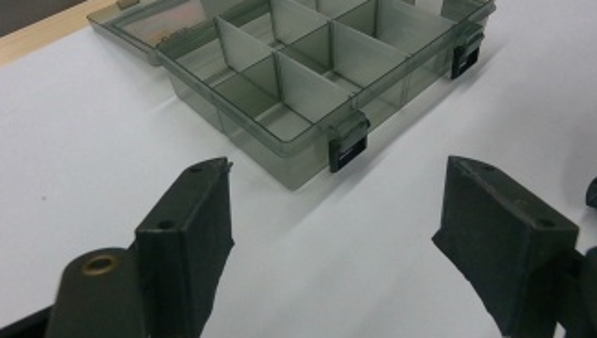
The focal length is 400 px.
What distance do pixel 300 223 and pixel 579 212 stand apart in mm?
145

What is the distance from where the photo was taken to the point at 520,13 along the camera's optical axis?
330mm

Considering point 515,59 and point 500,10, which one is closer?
point 515,59

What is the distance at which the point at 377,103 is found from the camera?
22.9 centimetres

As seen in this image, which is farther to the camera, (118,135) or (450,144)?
(118,135)

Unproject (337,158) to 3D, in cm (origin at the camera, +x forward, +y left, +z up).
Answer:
(21.4, -2.1, 0.6)

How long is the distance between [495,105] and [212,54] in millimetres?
197

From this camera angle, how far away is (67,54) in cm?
33.1

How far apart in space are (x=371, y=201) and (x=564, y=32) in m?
0.234

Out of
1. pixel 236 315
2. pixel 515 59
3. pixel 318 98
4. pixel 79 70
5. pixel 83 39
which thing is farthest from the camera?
pixel 83 39

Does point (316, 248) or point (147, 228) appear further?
point (316, 248)

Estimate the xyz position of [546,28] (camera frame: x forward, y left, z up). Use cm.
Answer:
(31.3, -20.1, 11.4)

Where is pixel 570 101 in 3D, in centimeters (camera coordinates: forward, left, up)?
(25.6, -18.0, 4.4)

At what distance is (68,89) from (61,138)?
55 mm

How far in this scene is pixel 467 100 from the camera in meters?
0.263

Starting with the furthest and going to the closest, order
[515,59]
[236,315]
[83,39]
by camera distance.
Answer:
[83,39] > [515,59] > [236,315]

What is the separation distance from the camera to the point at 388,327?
0.173 metres

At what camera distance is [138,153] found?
0.826ft

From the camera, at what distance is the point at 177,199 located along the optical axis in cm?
8.1

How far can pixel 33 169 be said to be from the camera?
24.8 cm

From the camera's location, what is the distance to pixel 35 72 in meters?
0.316

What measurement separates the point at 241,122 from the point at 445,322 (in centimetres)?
13.6
